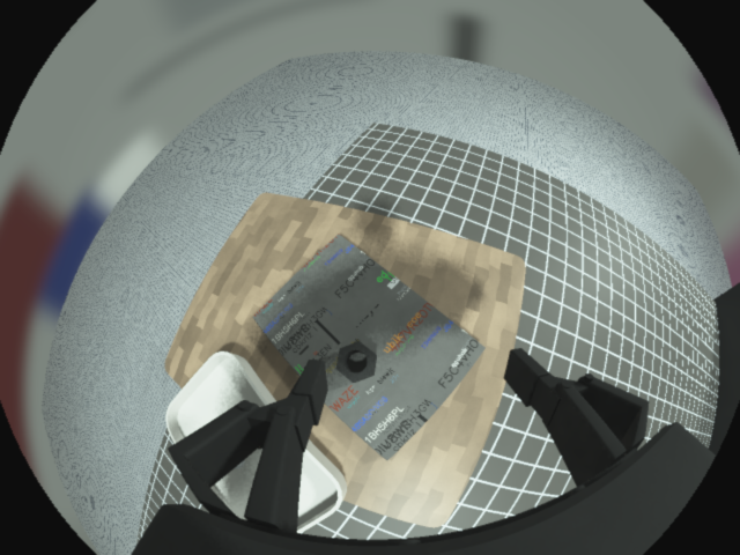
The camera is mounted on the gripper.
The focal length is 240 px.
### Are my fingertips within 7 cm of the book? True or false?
false

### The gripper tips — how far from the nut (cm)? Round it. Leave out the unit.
11

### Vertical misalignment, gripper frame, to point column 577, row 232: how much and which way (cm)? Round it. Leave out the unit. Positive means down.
-8

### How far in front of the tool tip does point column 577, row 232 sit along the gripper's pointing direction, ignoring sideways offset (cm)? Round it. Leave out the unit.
18

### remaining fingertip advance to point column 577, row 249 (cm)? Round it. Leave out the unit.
16

